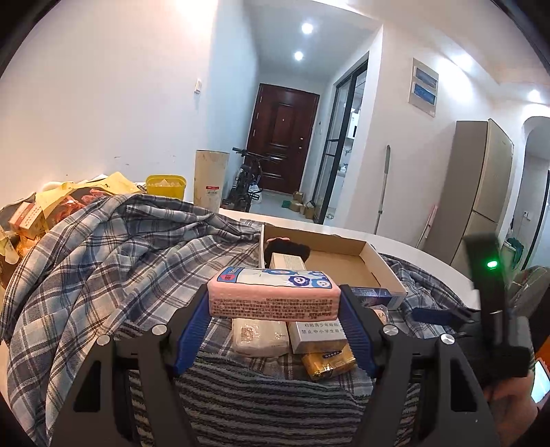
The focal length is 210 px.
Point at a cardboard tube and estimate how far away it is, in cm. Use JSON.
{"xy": [210, 179], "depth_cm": 46.0}
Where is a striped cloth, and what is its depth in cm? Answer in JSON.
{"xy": [258, 406], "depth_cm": 11.3}
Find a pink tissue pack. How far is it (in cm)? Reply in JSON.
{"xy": [274, 292], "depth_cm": 10.1}
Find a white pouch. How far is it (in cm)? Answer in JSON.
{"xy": [260, 335], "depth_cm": 19.4}
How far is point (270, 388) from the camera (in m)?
0.129
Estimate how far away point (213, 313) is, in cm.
9.8
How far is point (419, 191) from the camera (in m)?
1.562
